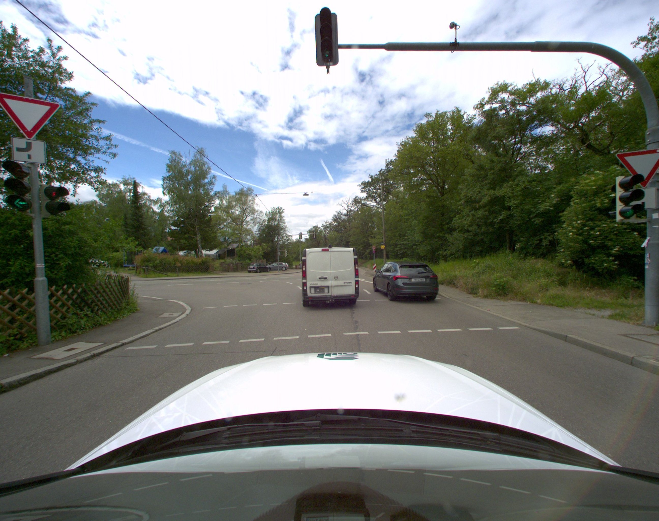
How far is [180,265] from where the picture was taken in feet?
90.1

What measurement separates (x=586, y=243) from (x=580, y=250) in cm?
33

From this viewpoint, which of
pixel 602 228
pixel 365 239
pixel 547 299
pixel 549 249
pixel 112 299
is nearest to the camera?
pixel 112 299

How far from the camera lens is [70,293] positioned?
212 inches

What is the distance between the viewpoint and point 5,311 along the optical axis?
427 centimetres

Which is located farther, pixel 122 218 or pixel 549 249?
pixel 549 249

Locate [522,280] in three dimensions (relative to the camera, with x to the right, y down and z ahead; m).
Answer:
(7.10, 0.80, 9.30)

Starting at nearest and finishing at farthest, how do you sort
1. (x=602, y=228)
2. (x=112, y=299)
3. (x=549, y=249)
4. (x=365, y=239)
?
(x=112, y=299)
(x=602, y=228)
(x=549, y=249)
(x=365, y=239)

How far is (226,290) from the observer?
13576 mm

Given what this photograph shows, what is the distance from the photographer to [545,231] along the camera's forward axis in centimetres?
1117

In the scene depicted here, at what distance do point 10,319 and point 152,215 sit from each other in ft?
183

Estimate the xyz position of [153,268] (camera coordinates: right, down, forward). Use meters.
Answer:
(-19.25, 1.00, 26.30)

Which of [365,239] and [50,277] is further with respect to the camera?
[365,239]

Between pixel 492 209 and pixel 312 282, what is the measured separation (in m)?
12.3

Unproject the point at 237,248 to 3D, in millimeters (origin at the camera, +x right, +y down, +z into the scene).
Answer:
(-16136, -1714, 41025)

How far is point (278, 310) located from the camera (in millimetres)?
7643

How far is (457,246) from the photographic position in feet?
59.8

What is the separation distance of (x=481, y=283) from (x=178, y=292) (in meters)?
14.5

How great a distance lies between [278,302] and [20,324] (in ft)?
19.6

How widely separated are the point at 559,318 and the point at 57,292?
11062 millimetres

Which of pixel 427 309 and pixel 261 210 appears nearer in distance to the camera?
pixel 427 309

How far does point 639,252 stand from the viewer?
9052 millimetres

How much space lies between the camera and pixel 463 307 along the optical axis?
7.65 metres
